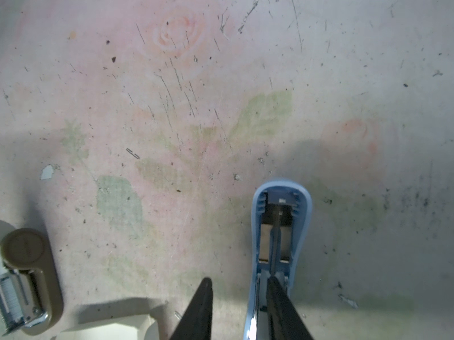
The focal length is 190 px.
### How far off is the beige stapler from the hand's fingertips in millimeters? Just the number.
141

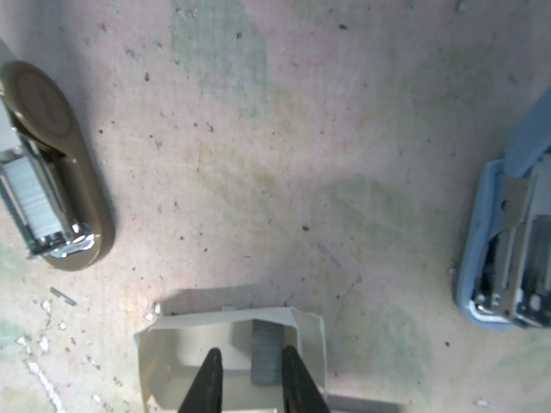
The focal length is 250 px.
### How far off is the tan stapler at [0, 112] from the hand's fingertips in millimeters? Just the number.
112

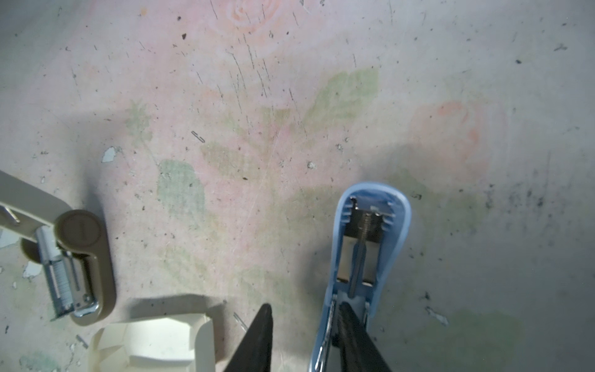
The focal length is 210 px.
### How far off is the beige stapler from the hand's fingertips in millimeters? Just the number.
144

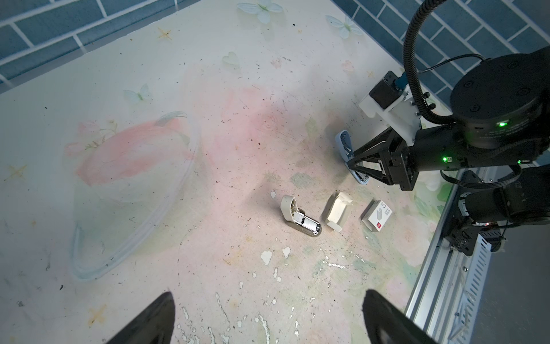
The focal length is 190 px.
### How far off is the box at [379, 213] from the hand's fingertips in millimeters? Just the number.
350

